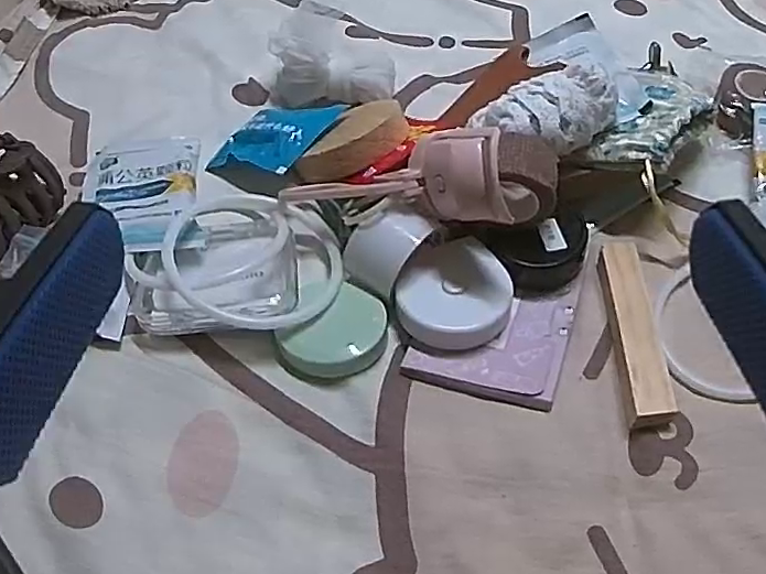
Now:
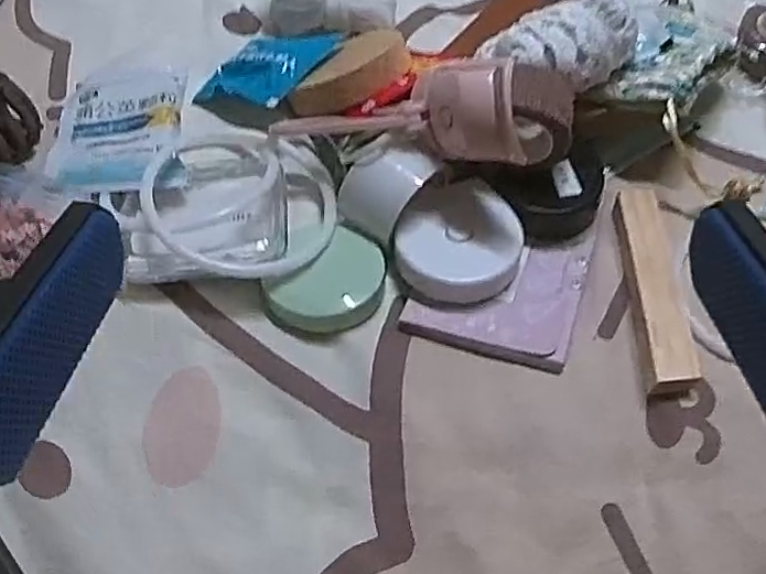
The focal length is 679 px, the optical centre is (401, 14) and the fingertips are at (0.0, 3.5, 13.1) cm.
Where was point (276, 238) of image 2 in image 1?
[287, 293]
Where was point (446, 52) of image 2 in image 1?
[442, 119]
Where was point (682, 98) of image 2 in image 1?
[660, 158]
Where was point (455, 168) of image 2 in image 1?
[450, 228]
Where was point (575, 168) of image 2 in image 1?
[561, 225]
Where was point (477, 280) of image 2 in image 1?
[471, 328]
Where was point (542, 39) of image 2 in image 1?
[528, 108]
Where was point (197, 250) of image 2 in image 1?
[215, 305]
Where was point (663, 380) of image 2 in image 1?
[644, 414]
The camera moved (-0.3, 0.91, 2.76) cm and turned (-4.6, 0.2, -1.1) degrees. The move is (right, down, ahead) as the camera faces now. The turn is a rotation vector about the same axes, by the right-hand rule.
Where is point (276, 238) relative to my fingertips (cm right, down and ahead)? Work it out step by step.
In image 1: (287, 293)
Lens distortion: too large to triangulate
Estimated depth ≈ 25.5 cm
Right of the camera ≈ -5.0 cm
Down from the camera ≈ 8.9 cm
From the fingertips = (right, down, depth) − fingertips = (-5.0, 8.9, 25.5) − (0.0, 3.5, 13.1) = (-5.0, 5.4, 12.4) cm
Between the fingers? no
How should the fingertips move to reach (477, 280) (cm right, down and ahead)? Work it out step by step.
In image 1: (471, 328)
Lens distortion: large, but it has little effect on this depth
With the camera's turn undone = (471, 328) rotated by (4.6, -0.2, 1.1) degrees = (461, 265)
Disparity in x = 461 − 477 = -16 px
Pixels from centre = 461 − 401 = 60 px
Depth = (focal length × move right − pixels from centre × move ahead) ÷ disparity = (679 × (-0.3) − 60 × 2.76) ÷ (-16) = (-203.7 − 165.6) ÷ (-16) = -369.3 ÷ (-16) = 23.1 cm
Right of the camera ≈ 2.8 cm
Down from the camera ≈ 9.6 cm
From the fingertips = (right, down, depth) − fingertips = (2.8, 9.6, 23.1) − (0.0, 3.5, 13.1) = (2.8, 6.1, 10.0) cm
Between the fingers? no
